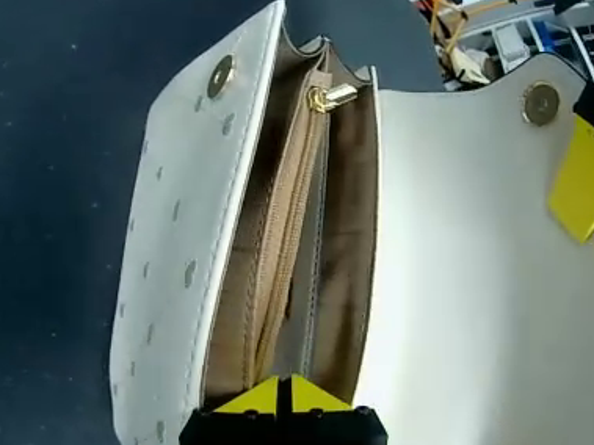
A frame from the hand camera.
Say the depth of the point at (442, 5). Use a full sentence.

In this image, the depth of the point at (442, 5) is roughly 2549 mm.

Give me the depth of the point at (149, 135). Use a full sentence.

The z-distance from the camera to the point at (149, 135) is 169 mm.

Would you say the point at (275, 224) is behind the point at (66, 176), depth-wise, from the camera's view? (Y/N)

N

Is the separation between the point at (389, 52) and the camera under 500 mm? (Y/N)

Y

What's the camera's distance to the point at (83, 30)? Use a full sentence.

The distance from the camera to the point at (83, 30) is 154 mm.

